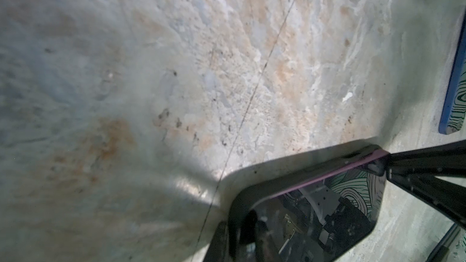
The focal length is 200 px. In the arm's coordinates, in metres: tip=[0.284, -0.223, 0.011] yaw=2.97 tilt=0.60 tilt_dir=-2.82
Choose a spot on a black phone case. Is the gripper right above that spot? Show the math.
Black phone case: pixel (239, 201)
Going straight down, the gripper lands at: (239, 232)
Error right in the picture ≈ 0.003 m
Error up in the picture ≈ 0.012 m
Picture right, in the arm's axes = (cos(yaw), sin(yaw)) = (cos(2.97), sin(2.97)) = (-0.985, 0.171)
Picture up, in the arm's axes = (-sin(yaw), cos(yaw)) = (-0.171, -0.985)
Move = error right · picture right + error up · picture up = 0.003 · (-0.985, 0.171) + 0.012 · (-0.171, -0.985) = (-0.005, -0.011) m
New position = tip + move = (0.284, -0.223) + (-0.005, -0.011) = (0.279, -0.234) m
Length of the move = √((-0.005)² + (-0.011)²) = 0.012 m
Lined up (within 0.02 m)? 0.012 < 0.02, so yes
